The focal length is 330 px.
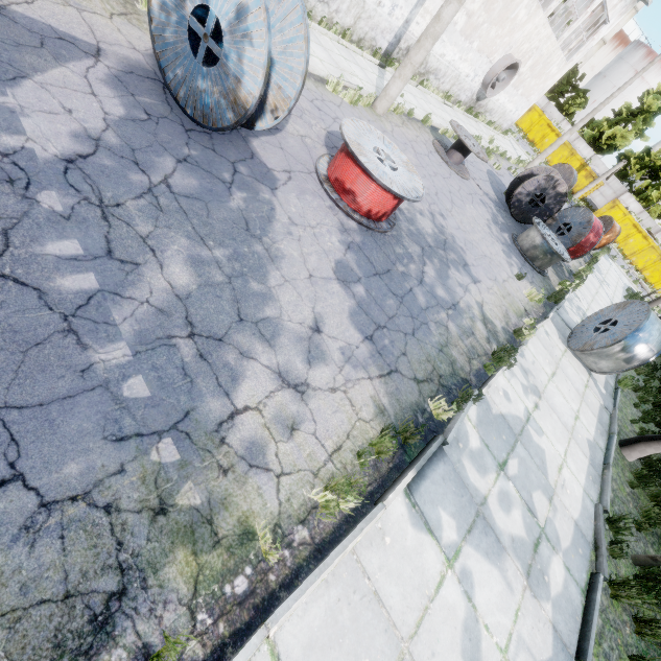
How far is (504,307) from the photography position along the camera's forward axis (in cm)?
863

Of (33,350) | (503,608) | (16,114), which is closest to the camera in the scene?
(33,350)

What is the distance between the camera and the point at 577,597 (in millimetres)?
4703

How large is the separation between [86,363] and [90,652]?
1.87m

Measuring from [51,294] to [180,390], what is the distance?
1307 mm

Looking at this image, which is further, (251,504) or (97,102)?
(97,102)

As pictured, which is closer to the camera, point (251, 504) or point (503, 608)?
point (251, 504)

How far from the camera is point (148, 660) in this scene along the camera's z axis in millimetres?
2098

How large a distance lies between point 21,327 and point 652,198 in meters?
57.3

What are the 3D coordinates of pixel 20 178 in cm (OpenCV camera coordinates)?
(-291, -143, 314)

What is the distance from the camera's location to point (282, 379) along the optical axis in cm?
369

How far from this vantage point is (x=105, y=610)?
2100 millimetres

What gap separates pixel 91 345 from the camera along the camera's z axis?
9.14 feet

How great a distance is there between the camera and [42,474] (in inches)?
88.1

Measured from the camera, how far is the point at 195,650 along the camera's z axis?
2.24m

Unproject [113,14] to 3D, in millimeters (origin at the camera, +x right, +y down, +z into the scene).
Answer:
(-3400, -4952, 5233)

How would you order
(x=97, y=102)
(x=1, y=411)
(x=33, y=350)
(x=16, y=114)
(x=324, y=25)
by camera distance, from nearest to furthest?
(x=1, y=411), (x=33, y=350), (x=16, y=114), (x=97, y=102), (x=324, y=25)

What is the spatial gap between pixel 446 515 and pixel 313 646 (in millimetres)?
2093

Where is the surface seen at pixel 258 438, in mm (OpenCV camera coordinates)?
(-693, 1035, 3210)

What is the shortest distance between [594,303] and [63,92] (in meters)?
19.1

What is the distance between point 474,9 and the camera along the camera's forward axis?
15.0 metres

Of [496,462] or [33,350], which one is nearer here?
[33,350]

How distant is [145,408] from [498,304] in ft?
27.0
